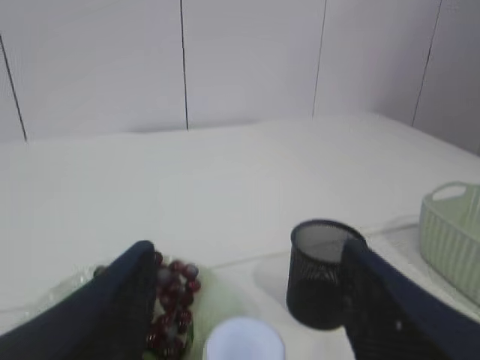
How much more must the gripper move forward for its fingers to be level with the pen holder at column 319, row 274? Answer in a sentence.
Along where the gripper points, the separation between its tips and the pen holder at column 319, row 274 is 22.9 cm.
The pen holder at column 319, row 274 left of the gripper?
No.
